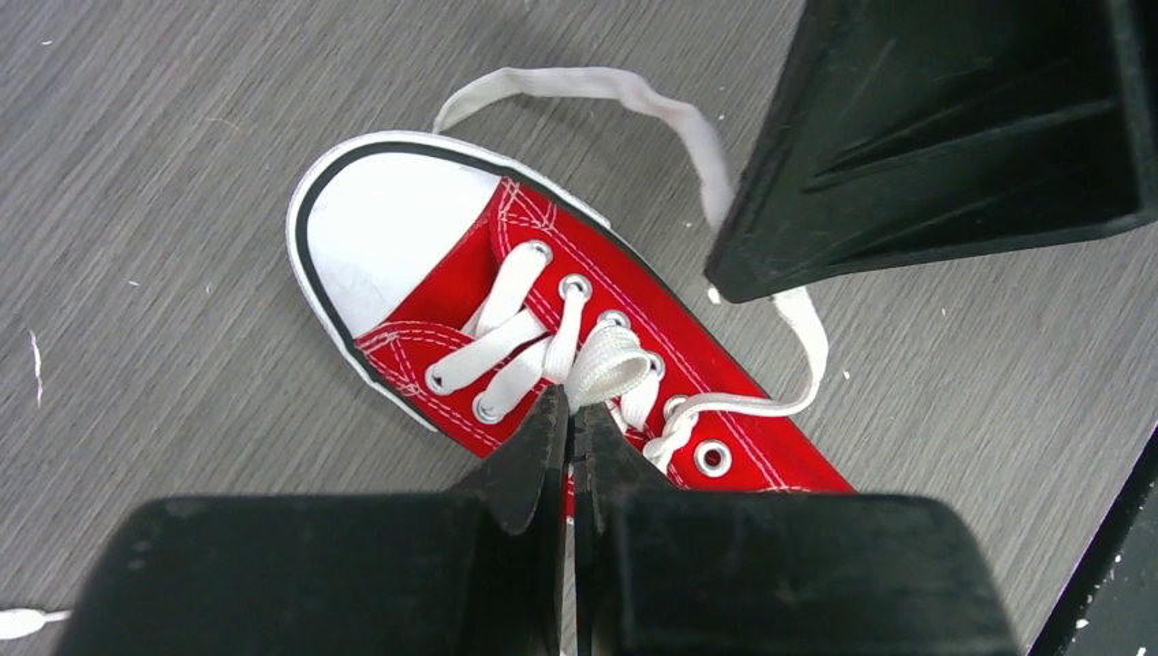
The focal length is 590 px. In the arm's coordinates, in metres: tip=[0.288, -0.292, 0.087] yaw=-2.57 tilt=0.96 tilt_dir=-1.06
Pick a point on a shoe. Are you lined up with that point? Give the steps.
Shoe: at (484, 294)
Spot straight below the gripper: (553, 393)
Error right in the image ≈ -0.023 m
Error up in the image ≈ 0.031 m
Image right, in the arm's axes = (cos(yaw), sin(yaw)) = (cos(-2.57), sin(-2.57)) = (-0.841, -0.541)
Image up, in the arm's axes = (-sin(yaw), cos(yaw)) = (0.541, -0.841)
Move = error right · image right + error up · image up = -0.023 · (-0.841, -0.541) + 0.031 · (0.541, -0.841) = (0.036, -0.014) m
Target = tip + move = (0.288, -0.292) + (0.036, -0.014) = (0.324, -0.306) m
Distance to move = √(0.036² + (-0.014)²) = 0.039 m
Lined up (within 0.02 m)? 0.039 ≥ 0.02, so no
